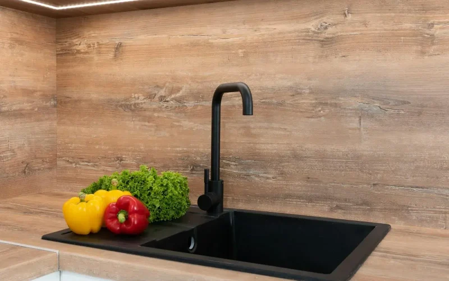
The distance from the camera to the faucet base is 175 cm.
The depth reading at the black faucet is 175 cm.
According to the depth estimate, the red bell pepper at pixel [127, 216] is 154 cm from the camera.
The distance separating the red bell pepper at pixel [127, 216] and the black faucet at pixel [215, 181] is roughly 28 cm.
